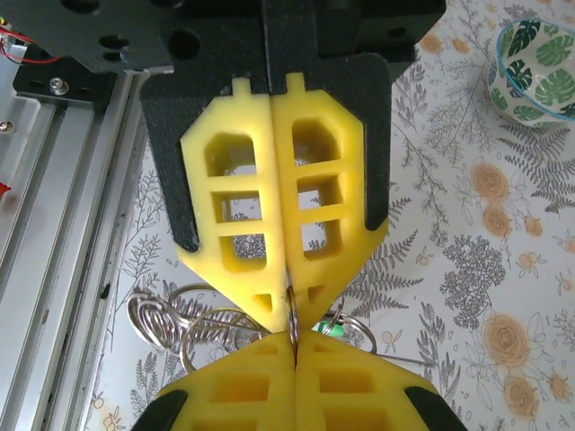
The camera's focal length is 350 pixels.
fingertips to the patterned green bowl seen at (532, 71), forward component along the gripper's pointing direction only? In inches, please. about 13.6 inches
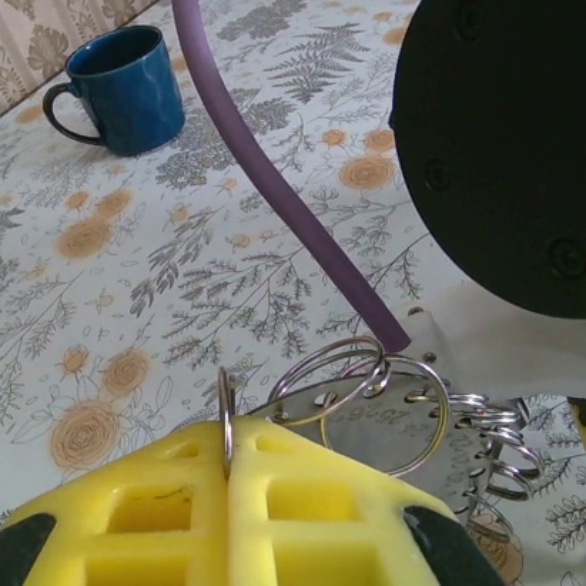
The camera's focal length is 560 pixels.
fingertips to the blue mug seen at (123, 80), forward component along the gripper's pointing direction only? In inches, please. about 15.4 inches
